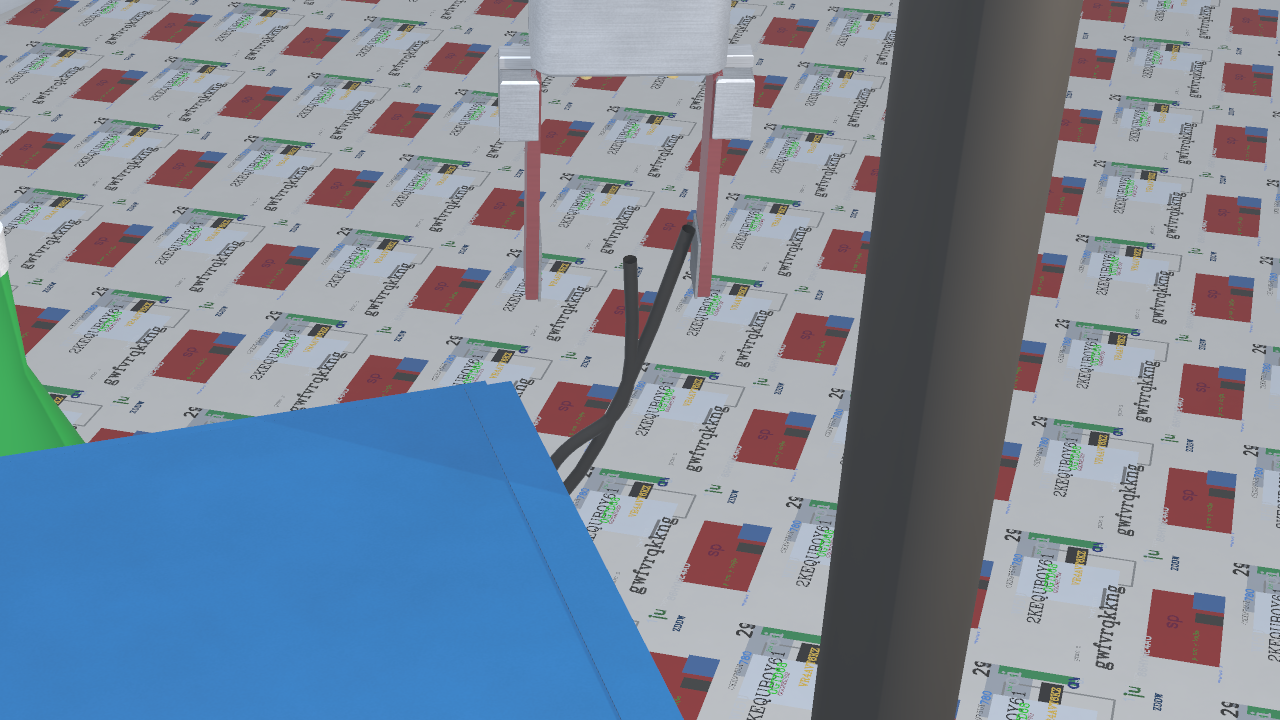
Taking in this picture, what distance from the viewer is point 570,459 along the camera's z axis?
3032 millimetres

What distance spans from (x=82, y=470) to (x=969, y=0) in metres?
0.323

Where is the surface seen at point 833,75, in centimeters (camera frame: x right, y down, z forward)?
(34.7, -51.0, 412.7)

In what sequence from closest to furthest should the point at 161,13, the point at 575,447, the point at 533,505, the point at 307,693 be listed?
the point at 307,693 → the point at 533,505 → the point at 575,447 → the point at 161,13

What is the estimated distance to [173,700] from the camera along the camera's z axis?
2.016ft

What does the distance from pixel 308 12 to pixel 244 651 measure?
3863 millimetres

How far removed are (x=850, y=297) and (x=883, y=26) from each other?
106.7 centimetres

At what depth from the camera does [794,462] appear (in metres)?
3.026

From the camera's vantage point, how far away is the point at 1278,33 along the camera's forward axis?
4295 mm

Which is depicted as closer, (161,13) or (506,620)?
(506,620)

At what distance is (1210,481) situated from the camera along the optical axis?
9.797 ft

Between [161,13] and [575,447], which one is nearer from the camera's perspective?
[575,447]

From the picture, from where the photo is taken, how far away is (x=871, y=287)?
0.617 m

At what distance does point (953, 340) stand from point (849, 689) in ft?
0.455

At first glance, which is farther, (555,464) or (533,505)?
(555,464)

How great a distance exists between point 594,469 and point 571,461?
36 millimetres

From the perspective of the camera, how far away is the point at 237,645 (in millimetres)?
635

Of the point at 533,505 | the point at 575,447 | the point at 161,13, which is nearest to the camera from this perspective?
the point at 533,505

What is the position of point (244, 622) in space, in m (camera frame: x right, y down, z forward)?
(-0.111, 0.074, 0.644)

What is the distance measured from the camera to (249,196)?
12.159 feet

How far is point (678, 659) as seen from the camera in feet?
8.740

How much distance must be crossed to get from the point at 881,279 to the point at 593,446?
1.468ft

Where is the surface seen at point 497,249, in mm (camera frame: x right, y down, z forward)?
(-220, -170, 3547)
